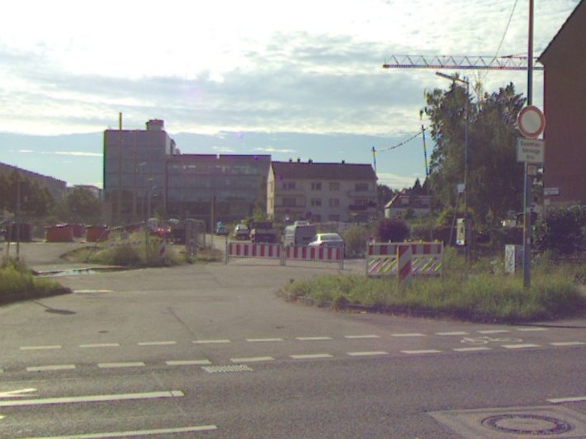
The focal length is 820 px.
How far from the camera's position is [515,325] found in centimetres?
1241

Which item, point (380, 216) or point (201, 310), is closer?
point (201, 310)

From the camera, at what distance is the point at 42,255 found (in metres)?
35.9

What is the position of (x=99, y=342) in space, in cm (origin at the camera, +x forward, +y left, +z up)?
(1051, 246, -151)

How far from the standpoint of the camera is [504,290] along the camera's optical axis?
1496 cm

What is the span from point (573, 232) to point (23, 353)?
1014 inches

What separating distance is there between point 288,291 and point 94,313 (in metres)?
5.47

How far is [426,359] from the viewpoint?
29.9 feet

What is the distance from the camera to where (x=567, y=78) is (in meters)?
37.2

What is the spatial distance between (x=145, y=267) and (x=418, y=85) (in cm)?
3728

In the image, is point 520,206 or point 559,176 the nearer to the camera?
point 559,176

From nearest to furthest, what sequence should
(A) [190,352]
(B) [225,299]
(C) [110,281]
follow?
(A) [190,352] → (B) [225,299] → (C) [110,281]

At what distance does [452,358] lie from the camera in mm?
9365

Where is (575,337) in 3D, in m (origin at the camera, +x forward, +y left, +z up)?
(11.01, -3.86, -1.55)

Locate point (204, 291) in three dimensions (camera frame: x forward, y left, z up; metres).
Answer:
(19.37, 2.08, -1.64)

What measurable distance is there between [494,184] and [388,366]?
52.0 m

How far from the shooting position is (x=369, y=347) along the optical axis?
10136mm

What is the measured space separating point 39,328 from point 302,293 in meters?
6.89

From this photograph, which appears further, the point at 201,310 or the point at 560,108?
the point at 560,108

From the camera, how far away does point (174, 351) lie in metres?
9.72

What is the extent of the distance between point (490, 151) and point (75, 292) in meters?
41.7

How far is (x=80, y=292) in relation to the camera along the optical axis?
19.1 m

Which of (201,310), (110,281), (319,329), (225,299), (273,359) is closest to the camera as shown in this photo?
(273,359)
